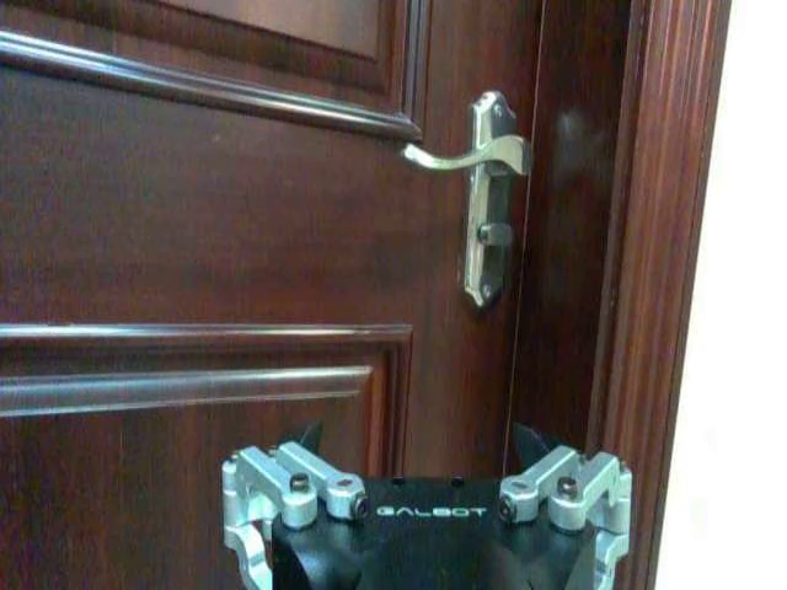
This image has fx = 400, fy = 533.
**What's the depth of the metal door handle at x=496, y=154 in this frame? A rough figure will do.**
13 inches.

